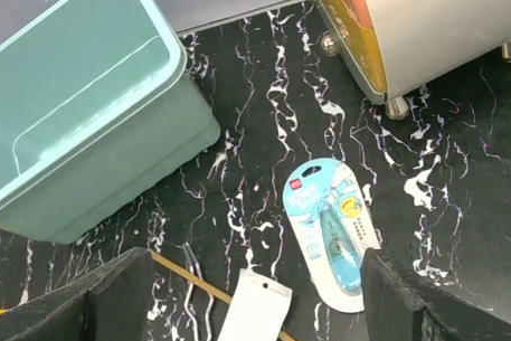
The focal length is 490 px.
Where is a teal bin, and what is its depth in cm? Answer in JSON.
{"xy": [72, 119], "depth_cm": 65.5}
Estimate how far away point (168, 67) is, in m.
0.45
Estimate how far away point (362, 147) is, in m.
0.51
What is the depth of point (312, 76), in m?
0.57
